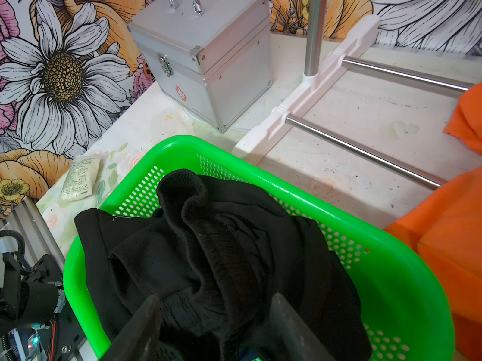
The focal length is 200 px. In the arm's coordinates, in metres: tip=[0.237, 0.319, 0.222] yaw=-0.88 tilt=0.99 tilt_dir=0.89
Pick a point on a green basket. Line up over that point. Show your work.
Green basket: pixel (407, 320)
Spot straight below the gripper: (246, 306)
Gap right in the picture ≈ 0.129 m
Gap up in the picture ≈ -0.008 m
Picture right, in the arm's axes = (cos(yaw), sin(yaw)) = (cos(-0.88), sin(-0.88)) = (0.637, -0.771)
Picture up, in the arm's axes = (-sin(yaw), cos(yaw)) = (0.771, 0.637)
Move = gap right × picture right + gap up × picture up = 0.129 × (0.637, -0.771) + (-0.008) × (0.771, 0.637) = (0.076, -0.105) m
Goal = tip + move = (0.237, 0.319) + (0.076, -0.105) = (0.313, 0.214) m
Length of the move = √(0.076² + (-0.105)²) = 0.130 m
Lined up before the move (within 0.02 m)? 0.130 ≥ 0.02, so no
